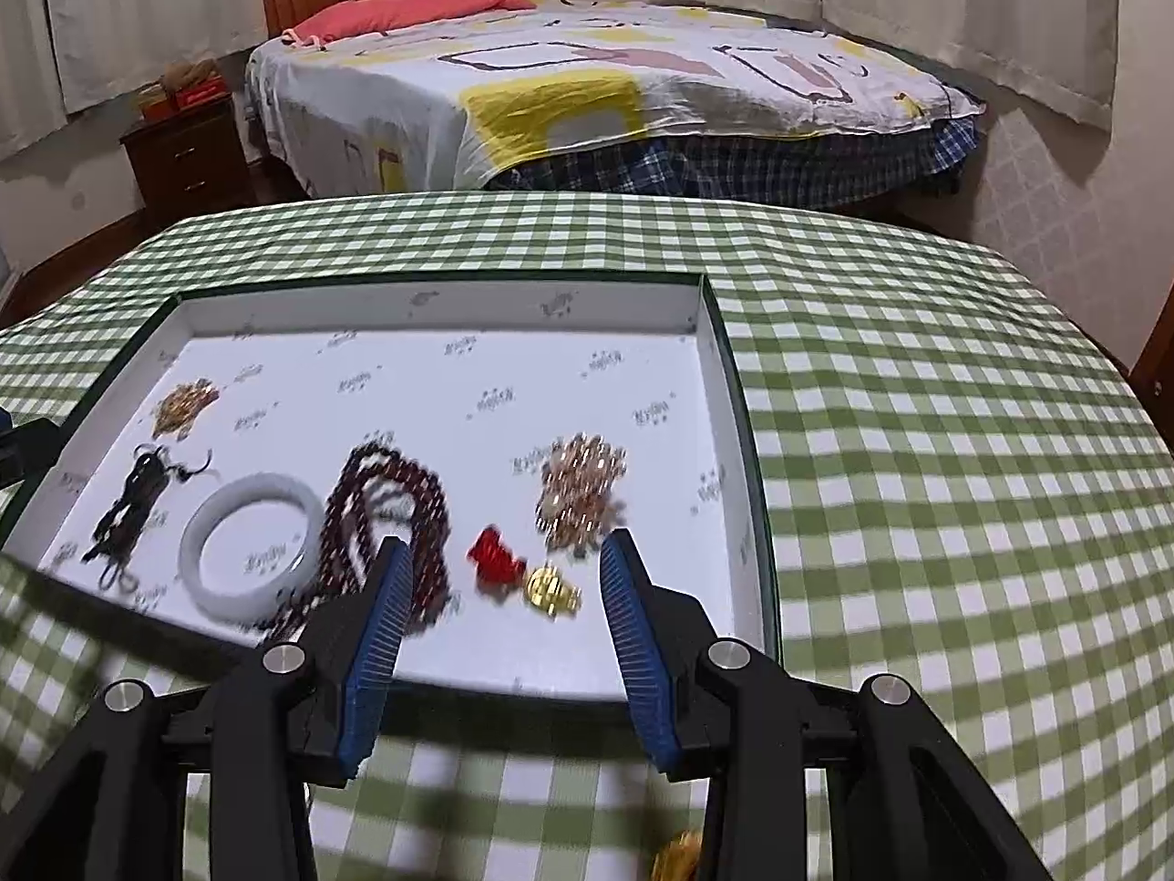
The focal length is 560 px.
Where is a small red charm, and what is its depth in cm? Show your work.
Location: (491, 556)
Edge pixels: (477, 540), (514, 585)
Apparent size = sqrt((514 - 477)**2 + (585 - 540)**2) = 58 px
Real size ~ 2.0 cm
Distance from the camera = focal length * real size / apparent size = 560 * 2.0 / 58 = 19.3 cm
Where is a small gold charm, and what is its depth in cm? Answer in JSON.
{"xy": [188, 399], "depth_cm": 28.1}
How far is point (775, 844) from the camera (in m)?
0.041
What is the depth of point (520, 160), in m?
0.520
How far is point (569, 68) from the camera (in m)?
0.571
